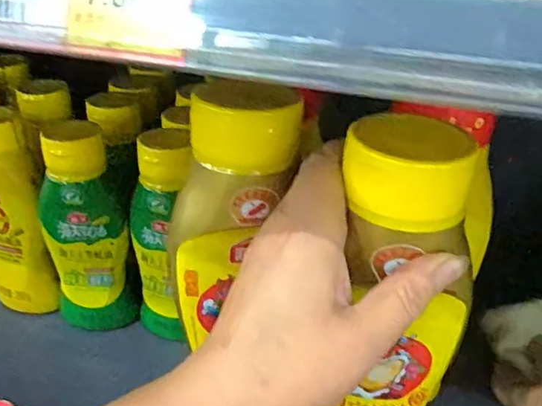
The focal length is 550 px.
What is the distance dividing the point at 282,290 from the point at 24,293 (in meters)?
0.308

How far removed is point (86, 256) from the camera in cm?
39.6

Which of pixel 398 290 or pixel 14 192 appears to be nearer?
pixel 398 290

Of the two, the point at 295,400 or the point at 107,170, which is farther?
the point at 107,170

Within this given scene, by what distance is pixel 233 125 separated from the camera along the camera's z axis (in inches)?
10.18

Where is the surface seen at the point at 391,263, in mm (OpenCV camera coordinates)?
(49, 25, 223)

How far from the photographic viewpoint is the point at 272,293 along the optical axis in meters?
0.204

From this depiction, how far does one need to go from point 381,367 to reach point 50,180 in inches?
9.75

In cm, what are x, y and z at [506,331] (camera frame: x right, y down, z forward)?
(17.8, 9.7, 41.2)

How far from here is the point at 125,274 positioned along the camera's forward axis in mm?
416

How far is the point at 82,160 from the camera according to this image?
36.6 centimetres

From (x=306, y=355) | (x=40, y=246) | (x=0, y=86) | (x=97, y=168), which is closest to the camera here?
(x=306, y=355)

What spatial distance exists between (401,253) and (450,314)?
49 millimetres

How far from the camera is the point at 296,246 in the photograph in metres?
0.206

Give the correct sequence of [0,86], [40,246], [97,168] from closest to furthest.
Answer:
[97,168], [40,246], [0,86]

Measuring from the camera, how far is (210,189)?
26.8 centimetres

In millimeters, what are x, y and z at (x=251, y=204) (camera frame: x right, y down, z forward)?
(-9, 1, 257)

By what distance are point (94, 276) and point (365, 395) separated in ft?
0.747

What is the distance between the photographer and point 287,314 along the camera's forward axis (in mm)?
199

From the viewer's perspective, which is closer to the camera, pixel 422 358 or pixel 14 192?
pixel 422 358

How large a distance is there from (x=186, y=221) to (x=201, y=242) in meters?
0.013

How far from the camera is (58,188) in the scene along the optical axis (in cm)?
37.4

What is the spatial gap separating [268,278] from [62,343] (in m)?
0.288
